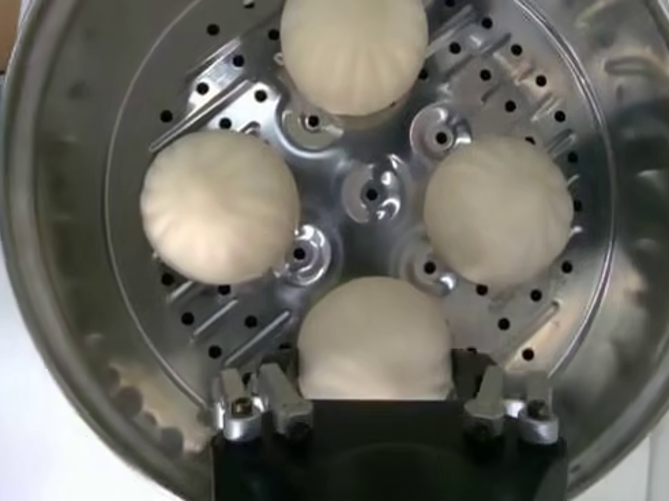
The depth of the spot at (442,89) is 24.9 centimetres.
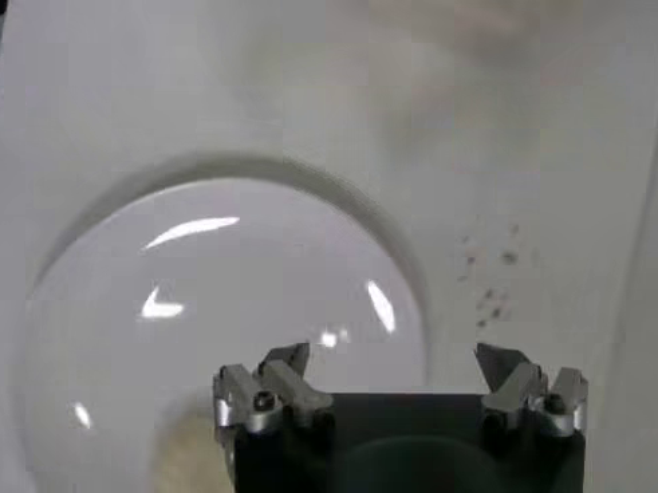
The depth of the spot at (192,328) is 38.0 centimetres.
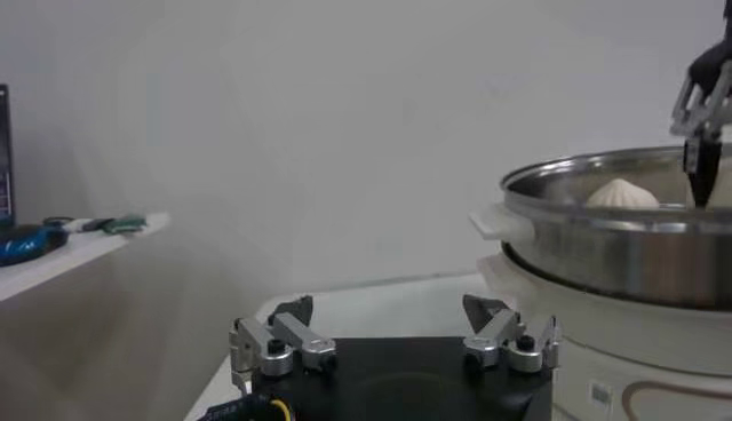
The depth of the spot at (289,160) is 69.7 centimetres.
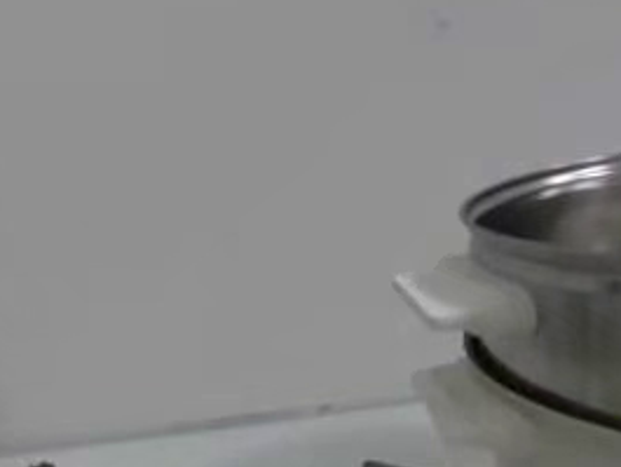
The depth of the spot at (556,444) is 35.1 centimetres.
